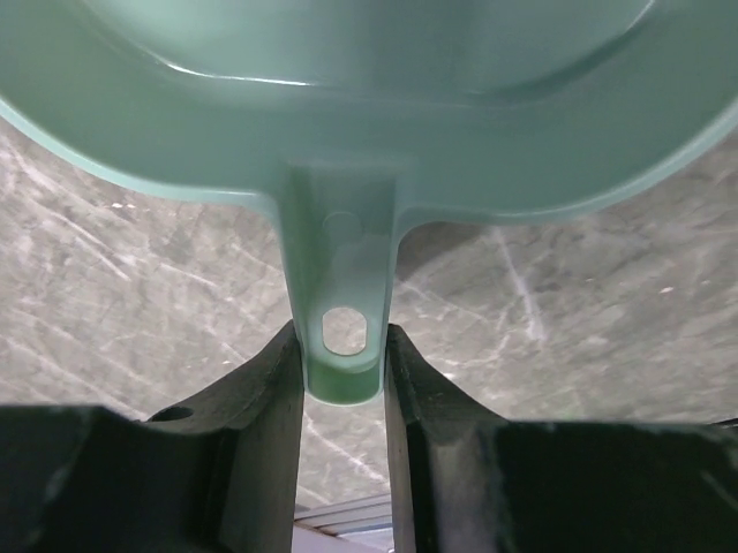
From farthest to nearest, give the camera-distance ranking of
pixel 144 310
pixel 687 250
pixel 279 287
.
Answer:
pixel 144 310, pixel 279 287, pixel 687 250

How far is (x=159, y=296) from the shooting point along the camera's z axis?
17.9 centimetres

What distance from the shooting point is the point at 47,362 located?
23.3 centimetres

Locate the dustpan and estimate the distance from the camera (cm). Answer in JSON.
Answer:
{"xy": [369, 104], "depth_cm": 10.7}

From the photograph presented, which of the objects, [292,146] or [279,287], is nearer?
[292,146]

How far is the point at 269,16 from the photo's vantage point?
0.311ft

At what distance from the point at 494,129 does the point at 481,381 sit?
0.436 feet

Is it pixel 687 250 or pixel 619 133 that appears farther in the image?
pixel 687 250

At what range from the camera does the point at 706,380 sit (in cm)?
19.1

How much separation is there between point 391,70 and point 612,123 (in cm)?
5.1

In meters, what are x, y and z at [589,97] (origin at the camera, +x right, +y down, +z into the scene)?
(0.050, -0.041, 0.100)

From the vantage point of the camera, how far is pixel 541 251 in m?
0.142

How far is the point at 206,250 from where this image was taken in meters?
0.156

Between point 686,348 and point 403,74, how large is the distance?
15.6 centimetres

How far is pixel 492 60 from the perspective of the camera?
98 mm

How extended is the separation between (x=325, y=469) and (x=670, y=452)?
0.322 meters

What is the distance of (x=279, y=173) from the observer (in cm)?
10.1

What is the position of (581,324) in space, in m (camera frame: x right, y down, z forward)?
(0.080, 0.017, 0.169)
